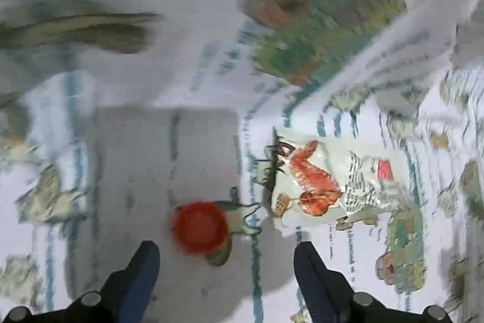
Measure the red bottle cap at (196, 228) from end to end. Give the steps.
Actual size ≈ 3.1 cm
Opposite edges: (172, 228), (227, 228)
Size in pixels = 227 - 172 = 55 px
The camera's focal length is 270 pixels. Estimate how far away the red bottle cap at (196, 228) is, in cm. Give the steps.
Depth = focal length · actual size / size in pixels = 270 · 3.1 / 55 = 15.2 cm
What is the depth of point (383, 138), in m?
0.201
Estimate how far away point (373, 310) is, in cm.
6.5
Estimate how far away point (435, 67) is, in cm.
11.8
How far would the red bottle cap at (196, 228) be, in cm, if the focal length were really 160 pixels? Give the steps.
Depth = focal length · actual size / size in pixels = 160 · 3.1 / 55 = 9.0 cm
